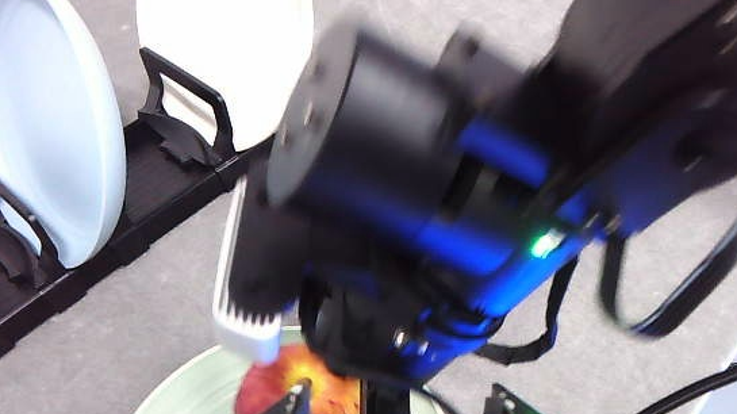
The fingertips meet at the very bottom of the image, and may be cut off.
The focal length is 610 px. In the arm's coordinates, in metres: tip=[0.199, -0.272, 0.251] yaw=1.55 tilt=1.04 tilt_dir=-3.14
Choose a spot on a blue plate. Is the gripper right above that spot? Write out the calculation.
Blue plate: pixel (37, 106)
Going straight down, the gripper lands: below the image
Offset right in the image ≈ -0.260 m
Offset up in the image ≈ 0.311 m
Image right, in the arm's axes = (cos(yaw), sin(yaw)) = (cos(1.55), sin(1.55)) = (0.021, 1.000)
Image up, in the arm's axes = (-sin(yaw), cos(yaw)) = (-1.000, 0.021)
Move = offset right × image right + offset up × image up = -0.260 × (0.021, 1.000) + 0.311 × (-1.000, 0.021) = (-0.316, -0.253) m
New position = tip + move = (0.199, -0.272) + (-0.316, -0.253) = (-0.117, -0.525) m
Length of the move = √((-0.316)² + (-0.253)²) = 0.405 m
Lined up (within 0.02 m)? 0.405 ≥ 0.02, so no
